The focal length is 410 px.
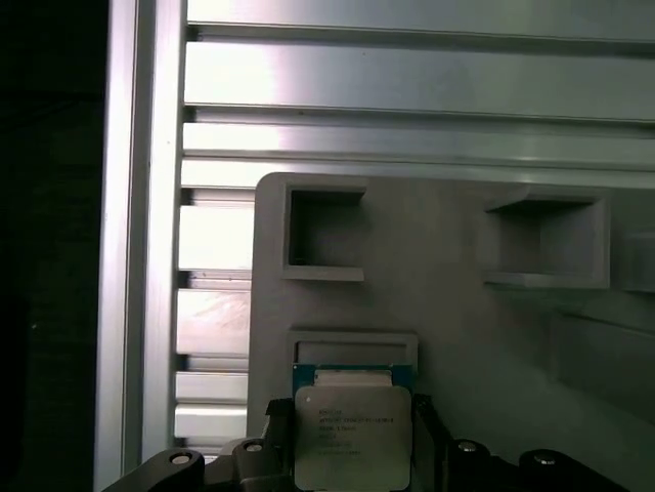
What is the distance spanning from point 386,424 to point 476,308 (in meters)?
0.075

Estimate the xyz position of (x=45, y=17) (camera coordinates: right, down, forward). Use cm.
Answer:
(-69.6, -57.7, 100.0)

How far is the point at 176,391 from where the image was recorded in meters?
0.195

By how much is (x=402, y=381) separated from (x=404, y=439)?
20 mm

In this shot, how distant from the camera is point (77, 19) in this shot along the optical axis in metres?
1.002

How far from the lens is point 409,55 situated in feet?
0.649

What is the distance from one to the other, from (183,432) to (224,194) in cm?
11.6

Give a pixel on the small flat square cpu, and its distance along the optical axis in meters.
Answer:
(353,436), 0.145 meters

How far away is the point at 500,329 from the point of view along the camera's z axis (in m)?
0.191

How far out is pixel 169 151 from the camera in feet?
0.640

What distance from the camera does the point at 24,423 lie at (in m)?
0.991

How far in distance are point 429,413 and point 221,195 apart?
0.436ft

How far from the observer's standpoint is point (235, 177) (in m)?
0.196

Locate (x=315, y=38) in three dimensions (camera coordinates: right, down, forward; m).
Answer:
(-0.005, -0.104, 0.199)

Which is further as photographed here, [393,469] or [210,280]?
[210,280]

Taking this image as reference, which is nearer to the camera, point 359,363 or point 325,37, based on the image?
point 359,363

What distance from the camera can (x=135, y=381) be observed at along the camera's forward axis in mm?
195

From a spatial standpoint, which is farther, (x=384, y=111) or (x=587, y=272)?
(x=384, y=111)
